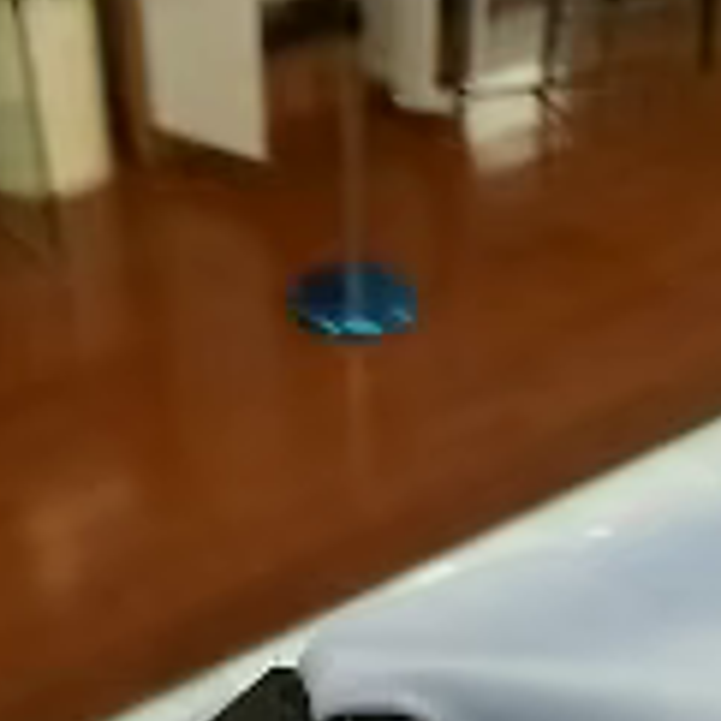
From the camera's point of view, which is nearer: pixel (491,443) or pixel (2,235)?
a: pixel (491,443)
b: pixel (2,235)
a: pixel (491,443)
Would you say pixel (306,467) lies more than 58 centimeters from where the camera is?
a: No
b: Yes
b: Yes
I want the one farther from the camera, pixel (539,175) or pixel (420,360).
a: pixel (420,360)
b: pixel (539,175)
b: pixel (539,175)
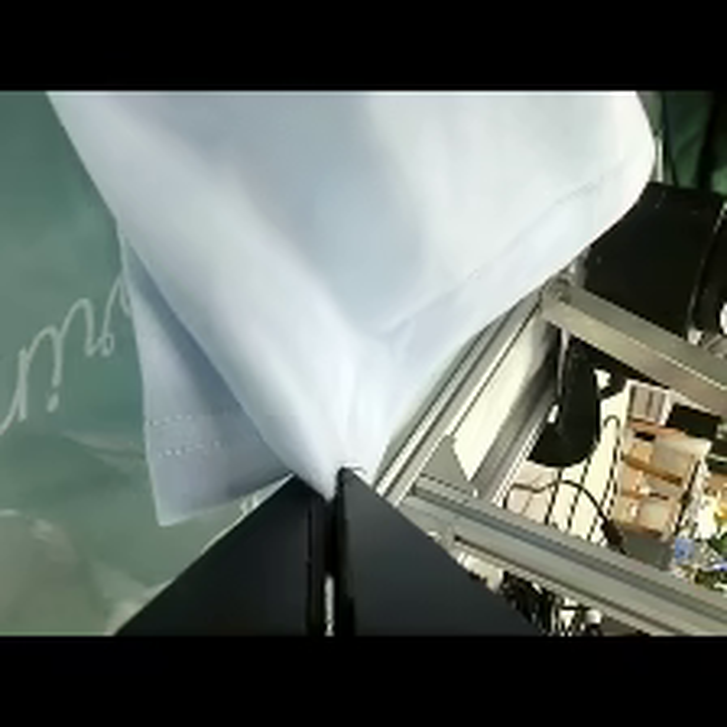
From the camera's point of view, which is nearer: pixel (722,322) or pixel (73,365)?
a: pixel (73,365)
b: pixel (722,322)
a: pixel (73,365)
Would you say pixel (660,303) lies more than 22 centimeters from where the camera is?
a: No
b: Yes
b: Yes
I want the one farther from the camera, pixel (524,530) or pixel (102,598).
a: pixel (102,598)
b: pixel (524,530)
b: pixel (524,530)
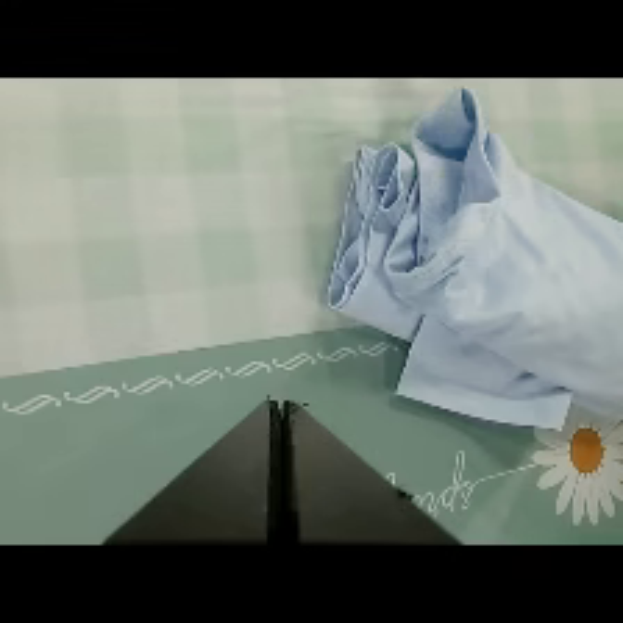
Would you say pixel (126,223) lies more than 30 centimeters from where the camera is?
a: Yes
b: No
a: Yes
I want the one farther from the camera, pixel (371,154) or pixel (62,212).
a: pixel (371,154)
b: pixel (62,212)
a: pixel (371,154)
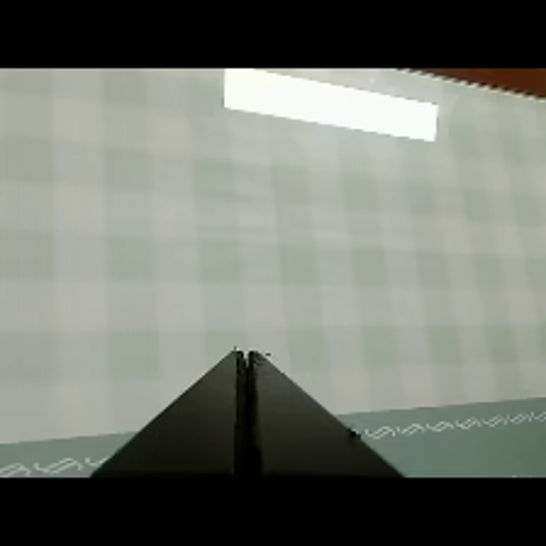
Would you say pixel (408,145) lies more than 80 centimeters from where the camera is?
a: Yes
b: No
b: No
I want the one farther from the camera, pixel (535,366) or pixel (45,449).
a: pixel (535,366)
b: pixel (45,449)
a: pixel (535,366)
